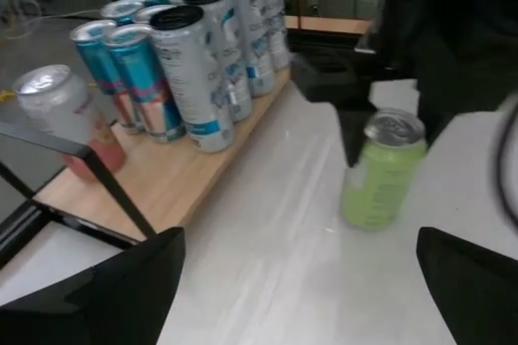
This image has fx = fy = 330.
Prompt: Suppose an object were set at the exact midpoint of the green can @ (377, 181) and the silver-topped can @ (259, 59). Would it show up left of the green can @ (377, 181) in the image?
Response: yes

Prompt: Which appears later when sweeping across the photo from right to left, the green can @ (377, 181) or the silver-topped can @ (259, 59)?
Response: the silver-topped can

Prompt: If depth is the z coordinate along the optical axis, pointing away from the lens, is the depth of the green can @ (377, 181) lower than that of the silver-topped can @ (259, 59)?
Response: yes

